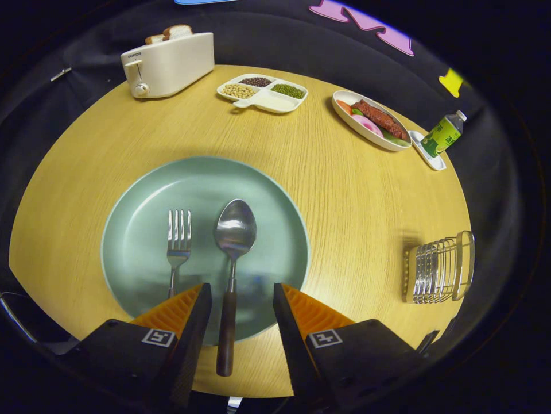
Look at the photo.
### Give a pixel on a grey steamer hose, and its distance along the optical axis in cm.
can't see any grey steamer hose

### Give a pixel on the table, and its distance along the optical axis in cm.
<346, 190>, 24.1 centimetres

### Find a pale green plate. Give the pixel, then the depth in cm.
<134, 190>, 15.3 centimetres

